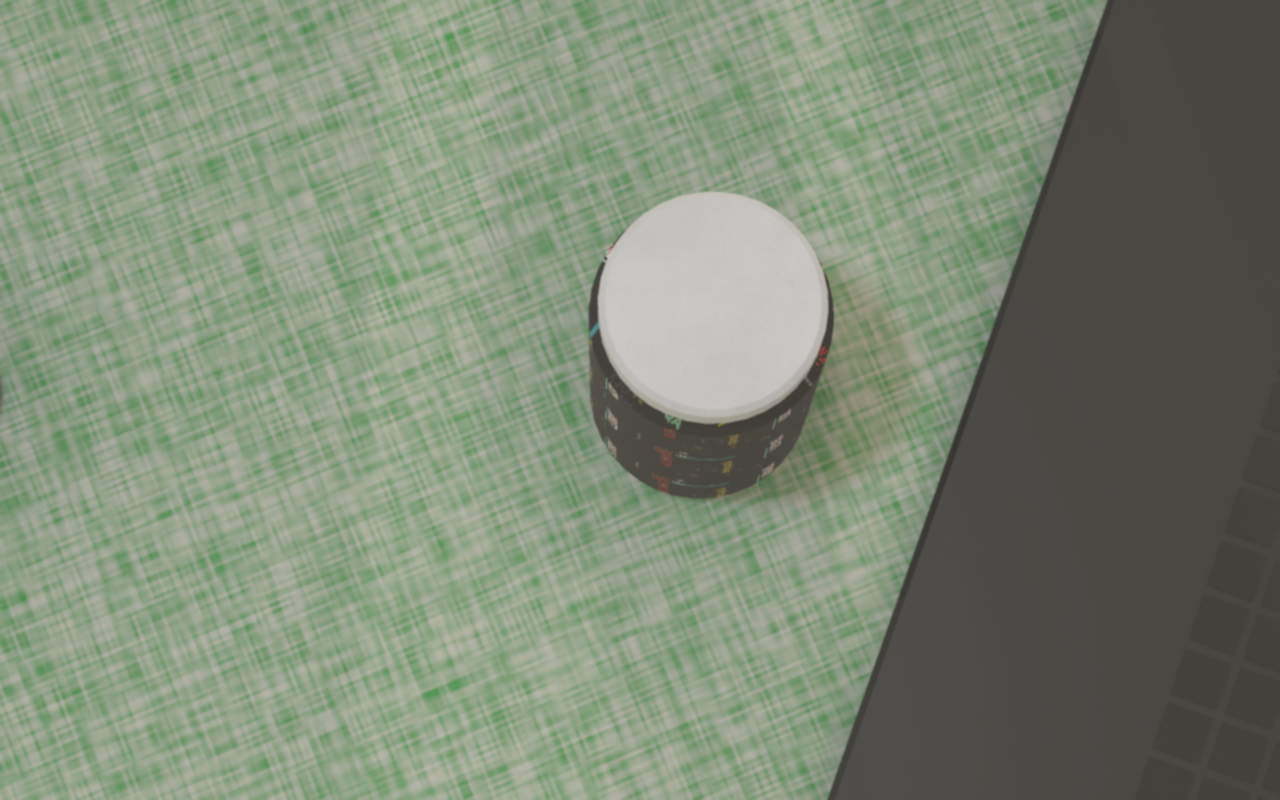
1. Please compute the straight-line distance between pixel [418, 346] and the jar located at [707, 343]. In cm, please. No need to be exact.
18
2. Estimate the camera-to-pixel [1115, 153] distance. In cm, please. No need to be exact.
120
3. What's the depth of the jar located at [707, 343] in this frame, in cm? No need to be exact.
105
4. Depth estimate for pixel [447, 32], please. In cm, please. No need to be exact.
122
